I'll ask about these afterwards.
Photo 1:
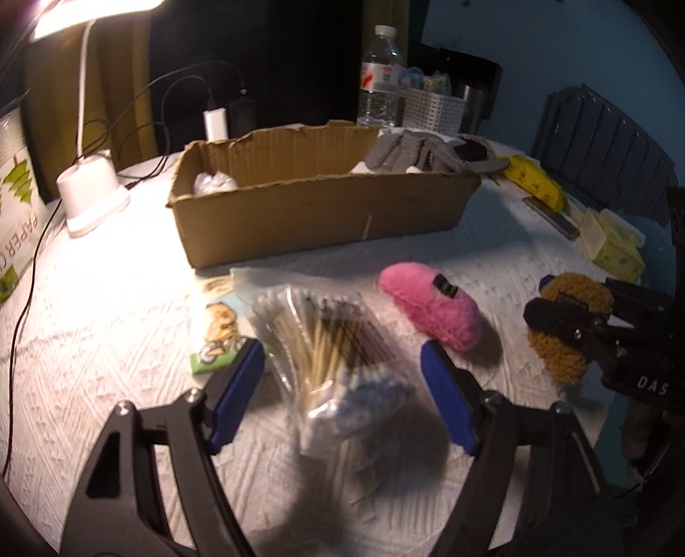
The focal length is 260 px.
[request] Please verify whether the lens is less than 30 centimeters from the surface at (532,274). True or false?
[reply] True
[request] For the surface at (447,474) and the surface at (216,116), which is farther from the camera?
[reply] surface at (216,116)
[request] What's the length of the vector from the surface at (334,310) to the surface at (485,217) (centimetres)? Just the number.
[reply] 26.2
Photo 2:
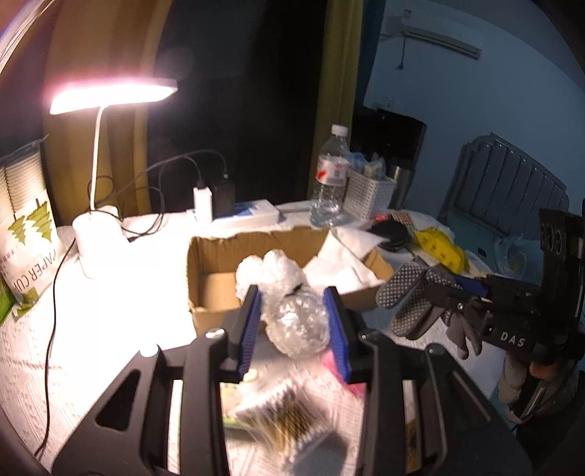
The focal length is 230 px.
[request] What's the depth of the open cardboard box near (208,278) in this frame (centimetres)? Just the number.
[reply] 30.8
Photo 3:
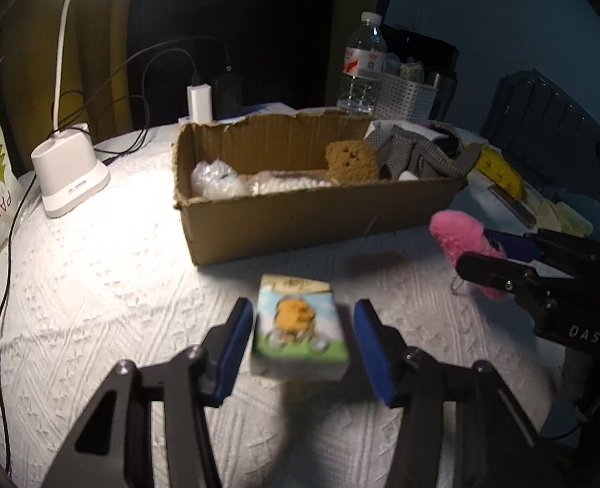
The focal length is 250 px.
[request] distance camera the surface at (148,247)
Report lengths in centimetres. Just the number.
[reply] 18.3
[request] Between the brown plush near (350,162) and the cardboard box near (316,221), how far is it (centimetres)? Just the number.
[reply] 9.3
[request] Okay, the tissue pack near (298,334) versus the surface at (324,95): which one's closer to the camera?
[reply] tissue pack near (298,334)
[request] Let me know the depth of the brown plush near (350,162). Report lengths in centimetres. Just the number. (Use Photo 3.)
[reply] 23.2
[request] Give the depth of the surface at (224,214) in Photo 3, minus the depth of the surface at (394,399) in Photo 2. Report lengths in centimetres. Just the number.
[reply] 9.4
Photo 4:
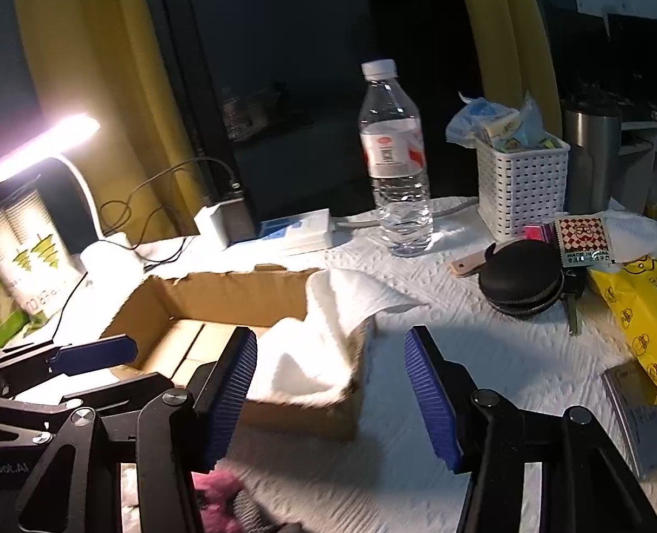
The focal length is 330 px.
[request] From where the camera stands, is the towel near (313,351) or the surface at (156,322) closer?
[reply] towel near (313,351)
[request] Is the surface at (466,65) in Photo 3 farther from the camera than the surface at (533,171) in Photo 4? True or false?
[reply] True
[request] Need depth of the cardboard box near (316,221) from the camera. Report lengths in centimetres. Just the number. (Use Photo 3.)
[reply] 17.6
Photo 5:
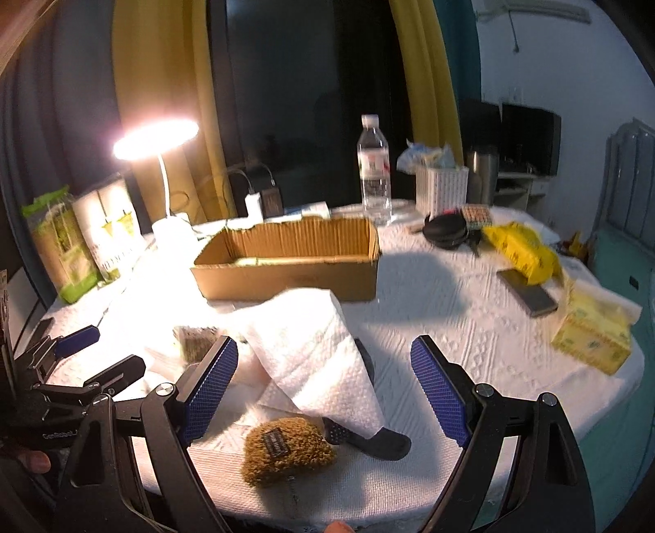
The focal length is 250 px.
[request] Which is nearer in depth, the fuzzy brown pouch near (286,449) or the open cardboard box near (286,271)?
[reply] fuzzy brown pouch
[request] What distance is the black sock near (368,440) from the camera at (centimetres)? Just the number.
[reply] 16.4
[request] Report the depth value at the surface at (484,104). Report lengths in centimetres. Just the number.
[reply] 111.7
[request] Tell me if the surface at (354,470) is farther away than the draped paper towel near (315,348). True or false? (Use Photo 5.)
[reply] False
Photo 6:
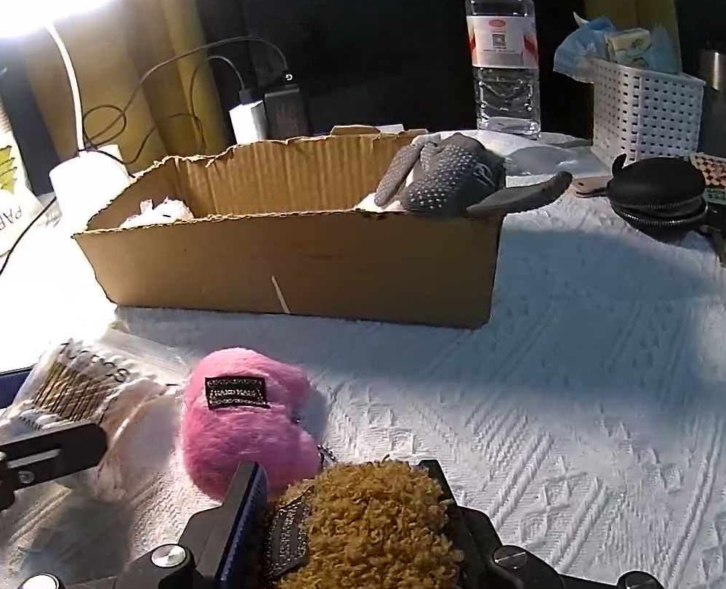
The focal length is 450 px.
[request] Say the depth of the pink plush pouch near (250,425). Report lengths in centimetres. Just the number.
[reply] 15.6
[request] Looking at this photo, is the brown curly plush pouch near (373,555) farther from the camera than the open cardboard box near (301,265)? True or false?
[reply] False
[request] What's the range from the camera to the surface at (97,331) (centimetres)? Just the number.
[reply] 27.2
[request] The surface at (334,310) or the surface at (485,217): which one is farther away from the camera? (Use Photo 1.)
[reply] surface at (485,217)
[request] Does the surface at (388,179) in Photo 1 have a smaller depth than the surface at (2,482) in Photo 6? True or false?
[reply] False
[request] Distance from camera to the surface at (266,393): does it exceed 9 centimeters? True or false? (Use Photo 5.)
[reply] True
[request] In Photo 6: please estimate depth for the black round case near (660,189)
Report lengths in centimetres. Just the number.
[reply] 26.8
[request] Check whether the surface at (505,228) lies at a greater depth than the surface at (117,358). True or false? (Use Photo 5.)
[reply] True
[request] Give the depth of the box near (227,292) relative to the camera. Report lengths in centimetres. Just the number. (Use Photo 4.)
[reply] 33.2
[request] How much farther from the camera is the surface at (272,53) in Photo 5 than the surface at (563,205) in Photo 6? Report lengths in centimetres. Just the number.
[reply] 32.6
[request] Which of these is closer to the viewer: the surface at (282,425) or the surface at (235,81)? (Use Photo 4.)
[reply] surface at (282,425)
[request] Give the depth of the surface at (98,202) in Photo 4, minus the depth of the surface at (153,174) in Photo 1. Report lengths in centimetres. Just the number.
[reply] 25.3
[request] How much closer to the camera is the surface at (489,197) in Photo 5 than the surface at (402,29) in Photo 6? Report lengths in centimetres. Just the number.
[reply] 30.2
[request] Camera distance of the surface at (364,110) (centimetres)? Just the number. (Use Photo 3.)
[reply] 37.3
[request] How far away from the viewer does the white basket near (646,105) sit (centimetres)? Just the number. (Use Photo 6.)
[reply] 33.5
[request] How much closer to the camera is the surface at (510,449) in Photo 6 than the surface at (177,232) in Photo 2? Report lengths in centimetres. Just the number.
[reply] 22.8
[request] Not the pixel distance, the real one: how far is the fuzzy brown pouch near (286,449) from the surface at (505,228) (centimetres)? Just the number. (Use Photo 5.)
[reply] 44.5
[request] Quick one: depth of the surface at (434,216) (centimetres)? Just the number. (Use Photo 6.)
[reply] 18.5
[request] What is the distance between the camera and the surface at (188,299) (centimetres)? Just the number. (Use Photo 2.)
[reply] 20.0
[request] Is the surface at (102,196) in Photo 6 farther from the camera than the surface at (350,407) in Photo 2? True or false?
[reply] True
